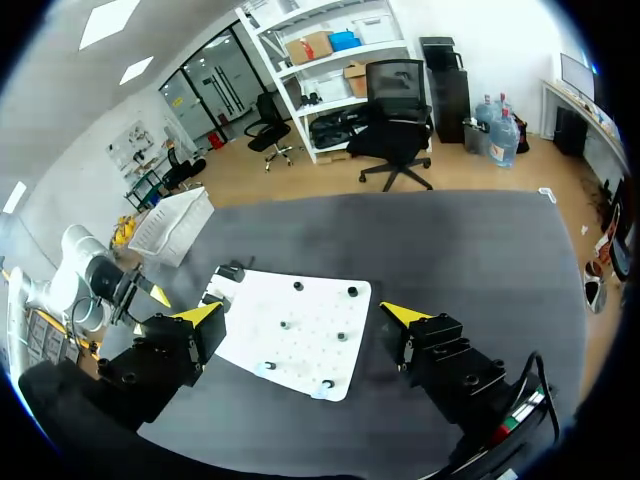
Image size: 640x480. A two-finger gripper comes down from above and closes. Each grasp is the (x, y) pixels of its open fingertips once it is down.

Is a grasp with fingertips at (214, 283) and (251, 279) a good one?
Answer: No

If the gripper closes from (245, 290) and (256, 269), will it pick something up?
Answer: No

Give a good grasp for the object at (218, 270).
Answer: [[227, 285], [238, 265]]

